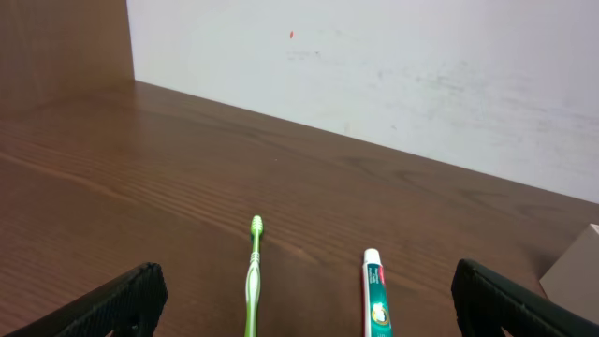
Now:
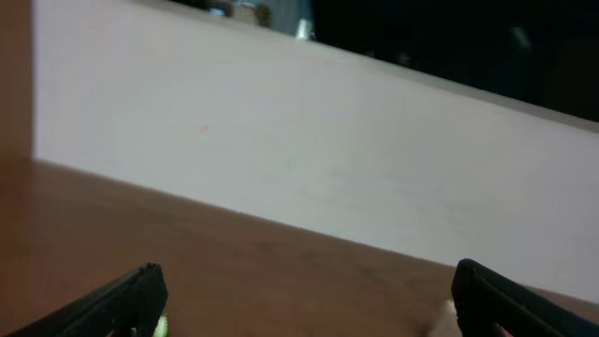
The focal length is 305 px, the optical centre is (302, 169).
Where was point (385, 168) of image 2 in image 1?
[500, 74]
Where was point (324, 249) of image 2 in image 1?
[417, 169]
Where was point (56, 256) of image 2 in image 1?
[159, 160]
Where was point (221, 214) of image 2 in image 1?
[305, 132]
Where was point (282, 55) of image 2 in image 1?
out of view
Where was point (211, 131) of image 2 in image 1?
[293, 40]
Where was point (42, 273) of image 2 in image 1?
[149, 173]
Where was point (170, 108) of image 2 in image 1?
[250, 16]
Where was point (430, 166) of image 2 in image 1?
[568, 67]
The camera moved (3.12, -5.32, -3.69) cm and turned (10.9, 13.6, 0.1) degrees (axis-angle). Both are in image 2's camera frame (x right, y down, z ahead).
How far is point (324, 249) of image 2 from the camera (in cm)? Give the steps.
Same point in image 1: (417, 169)
Lens distortion: small
With the camera's turn undone = (417, 169) rotated by (-10.9, -13.6, -0.1) degrees = (341, 226)
Shift in y = 226 - 249 = -23 px
Pixels from centre = 226 - 169 = 57 px
Depth = (focal length · move down - pixels from centre · move ahead) / shift = (305 · (-5.32) - 57 · (-3.69)) / (-23) = (-1622.6 - (-210.33)) / (-23) = -1412.27 / (-23) = 61.4 cm
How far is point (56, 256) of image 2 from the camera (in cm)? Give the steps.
Same point in image 1: (159, 160)
Lens distortion: small
With the camera's turn undone = (159, 160) rotated by (-10.9, -13.6, -0.1) degrees = (54, 222)
Shift in y = 222 - 256 = -34 px
Pixels from centre = 222 - 169 = 53 px
Depth = (focal length · move down - pixels from centre · move ahead) / shift = (305 · (-5.32) - 53 · (-3.69)) / (-34) = (-1622.6 - (-195.57)) / (-34) = -1427.03 / (-34) = 42.0 cm
